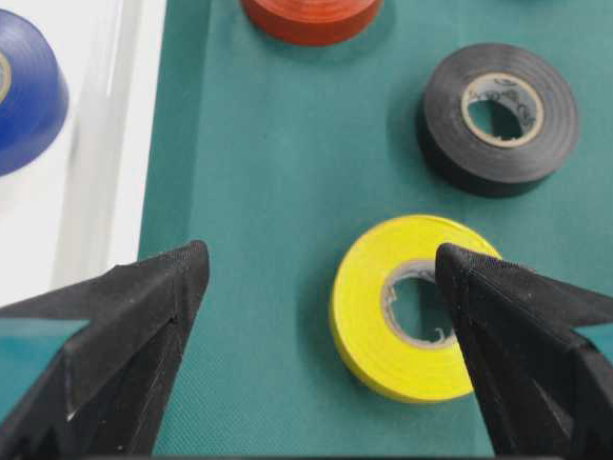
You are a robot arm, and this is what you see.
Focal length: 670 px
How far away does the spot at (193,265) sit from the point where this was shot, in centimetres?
15.3 centimetres
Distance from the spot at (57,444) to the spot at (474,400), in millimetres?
207 millimetres
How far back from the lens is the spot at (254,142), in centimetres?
30.0 centimetres
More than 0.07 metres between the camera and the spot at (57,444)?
yes
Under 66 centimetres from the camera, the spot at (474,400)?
yes
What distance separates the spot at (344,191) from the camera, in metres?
0.296 metres
